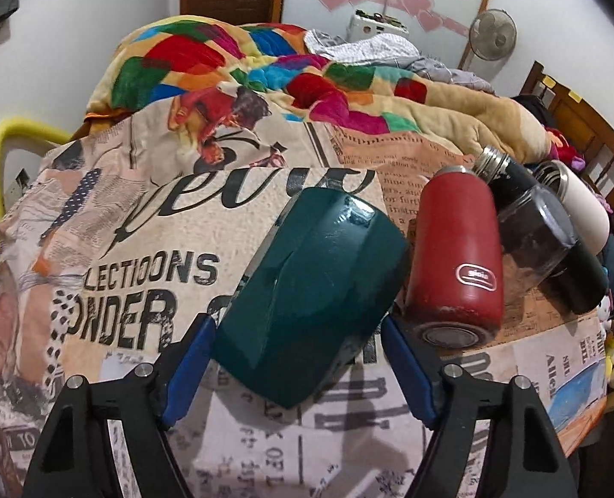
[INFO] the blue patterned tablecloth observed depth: not in the image
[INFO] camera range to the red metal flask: 11.6 centimetres
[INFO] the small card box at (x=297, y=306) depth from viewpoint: not in frame
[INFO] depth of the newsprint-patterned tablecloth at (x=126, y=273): 16.8 centimetres
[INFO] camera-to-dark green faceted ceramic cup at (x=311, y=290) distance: 9.6 centimetres
